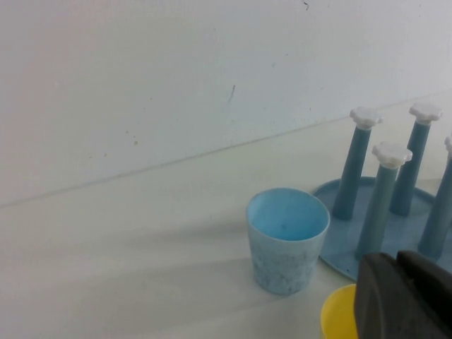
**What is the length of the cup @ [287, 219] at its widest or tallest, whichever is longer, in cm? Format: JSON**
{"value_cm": 10.7}

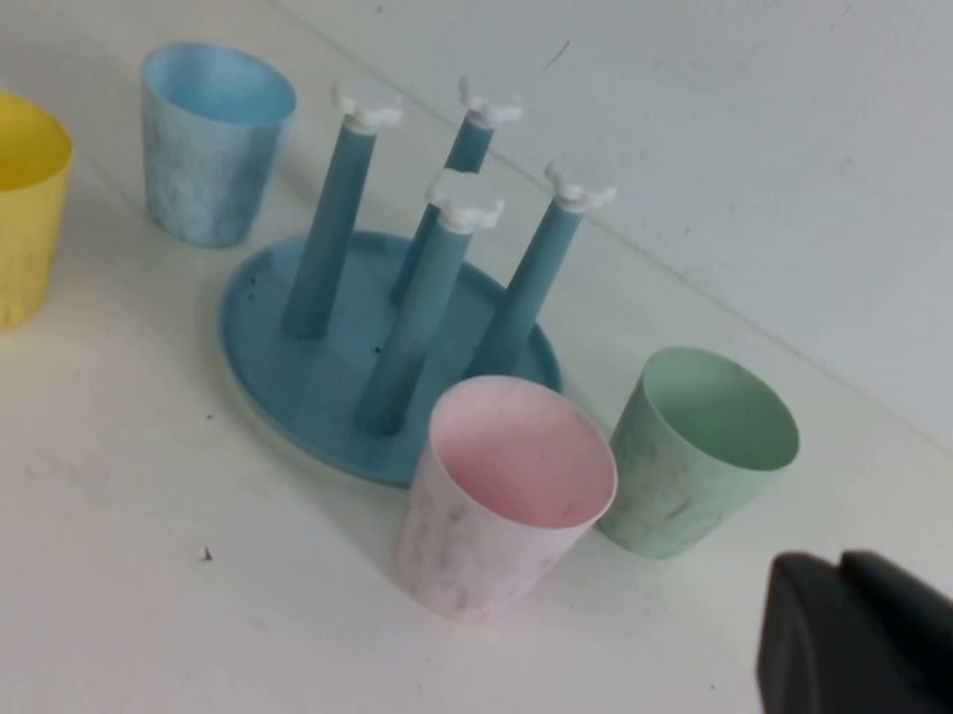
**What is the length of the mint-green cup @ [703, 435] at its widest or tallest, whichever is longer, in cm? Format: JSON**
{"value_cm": 10.3}

